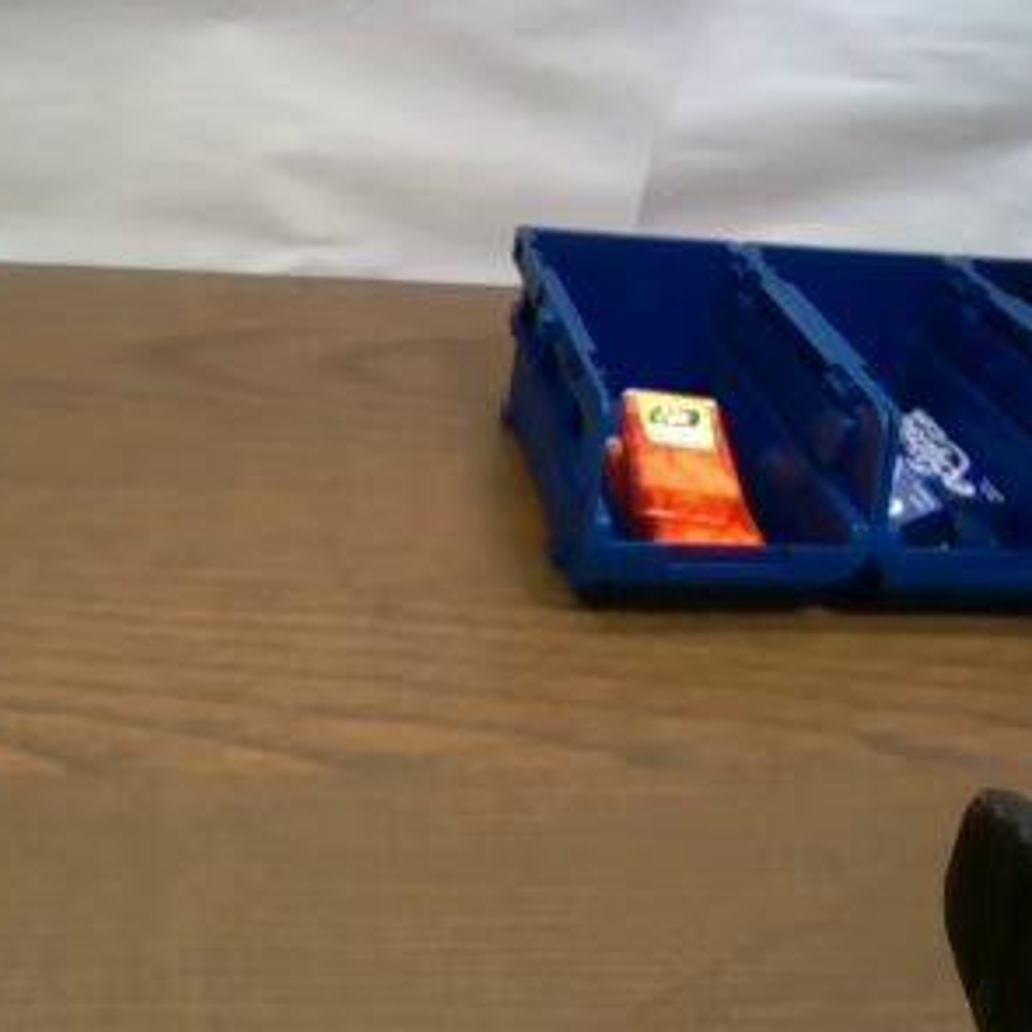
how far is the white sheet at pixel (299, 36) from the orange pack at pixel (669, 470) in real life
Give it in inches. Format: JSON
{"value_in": 12}
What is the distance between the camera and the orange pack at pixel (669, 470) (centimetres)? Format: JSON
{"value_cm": 40}
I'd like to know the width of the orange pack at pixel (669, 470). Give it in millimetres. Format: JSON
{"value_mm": 44}
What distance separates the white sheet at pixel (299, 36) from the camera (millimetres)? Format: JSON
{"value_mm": 555}
